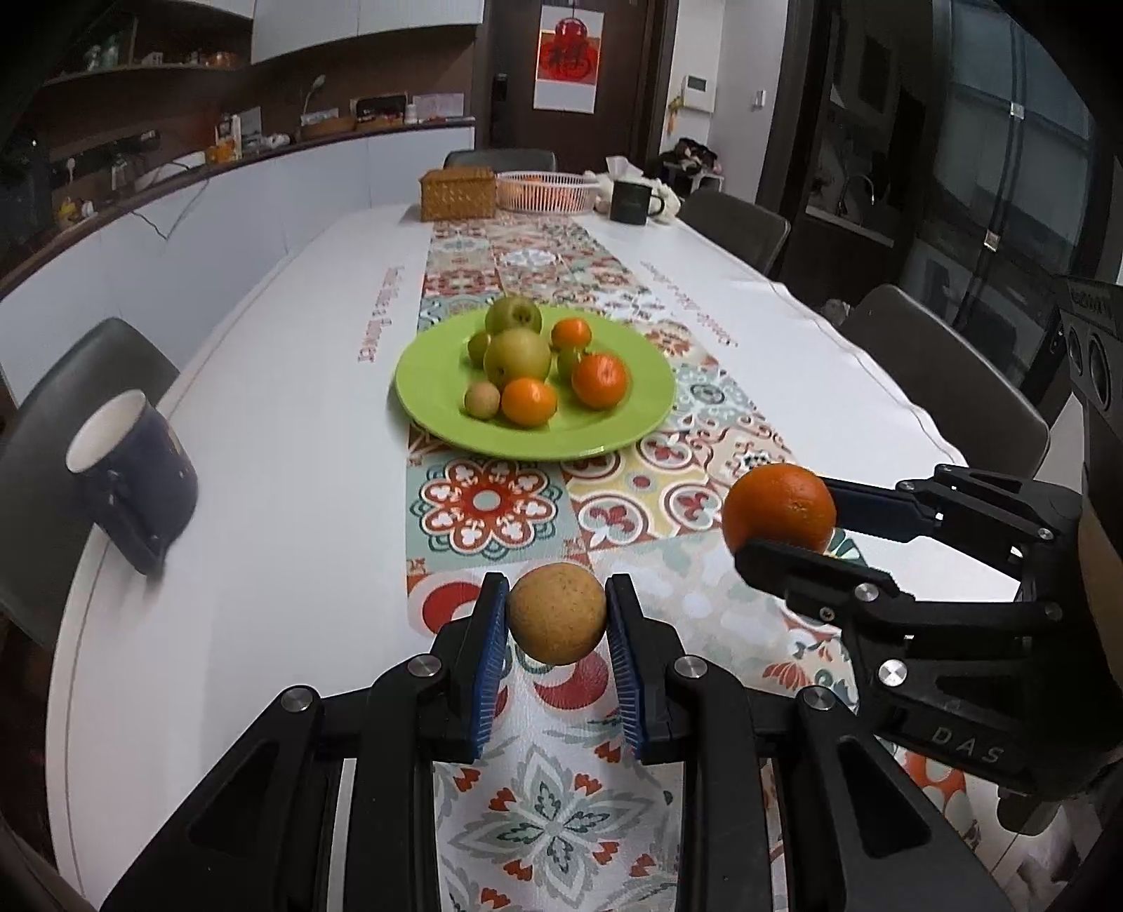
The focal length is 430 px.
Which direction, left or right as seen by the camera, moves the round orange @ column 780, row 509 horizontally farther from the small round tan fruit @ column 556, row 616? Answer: right
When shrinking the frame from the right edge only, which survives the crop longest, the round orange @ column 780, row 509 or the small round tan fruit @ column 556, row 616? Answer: the small round tan fruit
